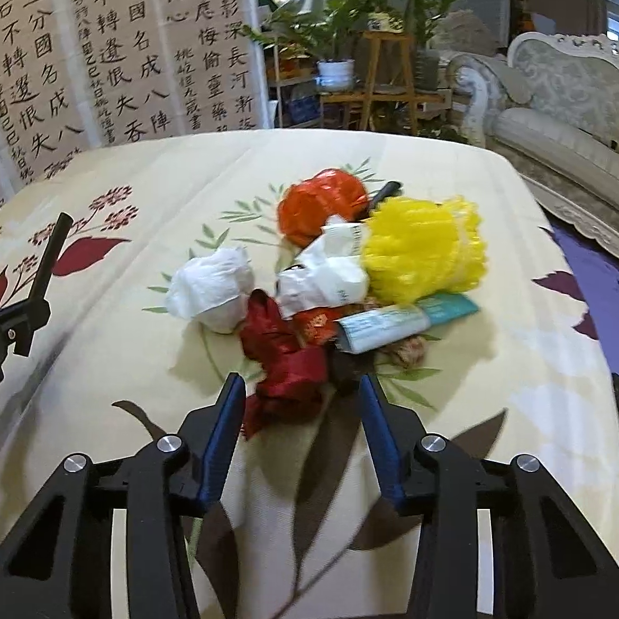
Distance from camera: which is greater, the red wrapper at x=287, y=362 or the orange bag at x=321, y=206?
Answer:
The orange bag.
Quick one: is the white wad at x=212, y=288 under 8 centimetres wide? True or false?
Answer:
True.
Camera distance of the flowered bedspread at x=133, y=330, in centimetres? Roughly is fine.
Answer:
18 centimetres.
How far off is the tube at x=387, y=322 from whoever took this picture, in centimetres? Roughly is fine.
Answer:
14 centimetres.
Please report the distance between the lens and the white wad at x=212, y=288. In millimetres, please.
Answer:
154 millimetres.
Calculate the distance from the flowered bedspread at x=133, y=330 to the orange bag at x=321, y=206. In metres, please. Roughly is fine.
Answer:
0.14 metres.
